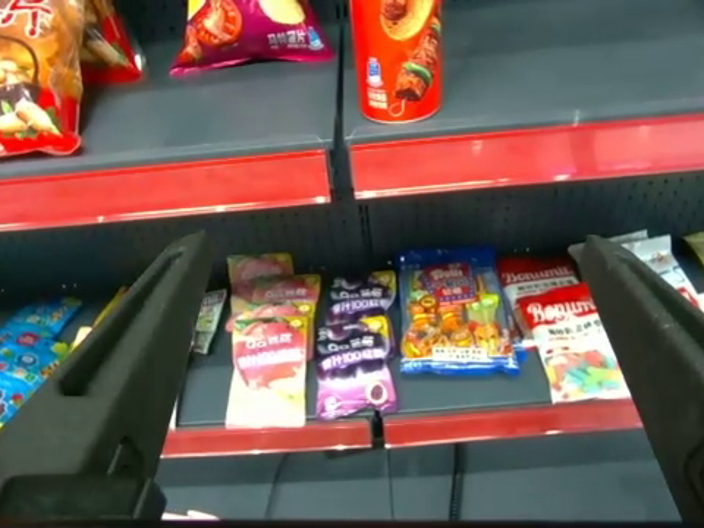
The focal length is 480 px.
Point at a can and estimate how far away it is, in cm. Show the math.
Pixel: (395, 24)
Edges: (354, 62), (440, 60)
Apparent size = sqrt((440 - 354)^2 + (62 - 60)^2) = 86 px
Actual size ≈ 6.2 cm
Distance = focal length * actual size / apparent size = 480 * 6.2 / 86 = 34.6 cm
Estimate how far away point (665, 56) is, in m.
0.40
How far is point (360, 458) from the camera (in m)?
0.99
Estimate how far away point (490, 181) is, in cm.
35.4
